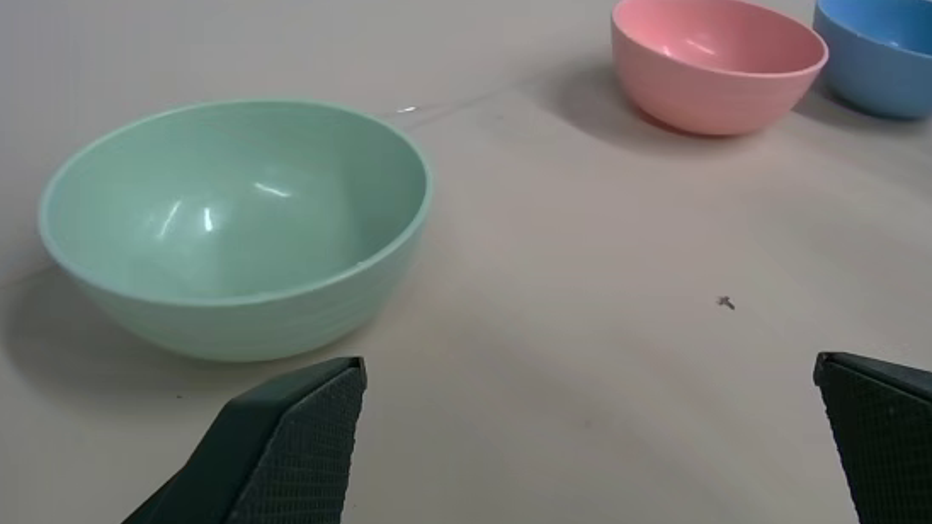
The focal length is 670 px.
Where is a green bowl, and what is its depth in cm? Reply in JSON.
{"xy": [237, 230], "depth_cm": 27.7}
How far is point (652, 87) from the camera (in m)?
0.384
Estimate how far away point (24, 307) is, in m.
0.249
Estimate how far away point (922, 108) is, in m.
0.421
